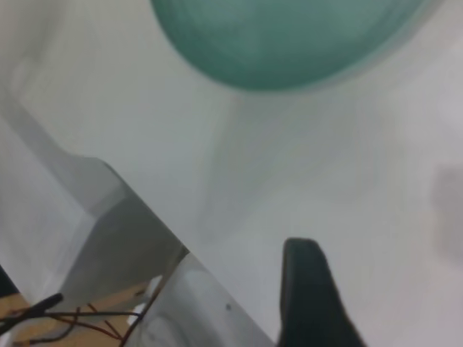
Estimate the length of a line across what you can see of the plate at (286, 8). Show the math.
Actual span ≈ 16.4 cm
Edge pixels: (156, 15), (412, 15)
Span in the image = 412 − 156 = 256 px
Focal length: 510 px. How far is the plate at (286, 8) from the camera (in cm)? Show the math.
Distance = focal length × actual span ÷ span in the image = 510 × 16.4 ÷ 256 = 32.7 cm
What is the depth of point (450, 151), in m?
0.27
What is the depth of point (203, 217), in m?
0.36
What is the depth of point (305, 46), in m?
0.31
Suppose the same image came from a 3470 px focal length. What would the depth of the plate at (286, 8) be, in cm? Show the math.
Distance = focal length × actual span ÷ span in the image = 3470 × 16.4 ÷ 256 = 222.3 cm
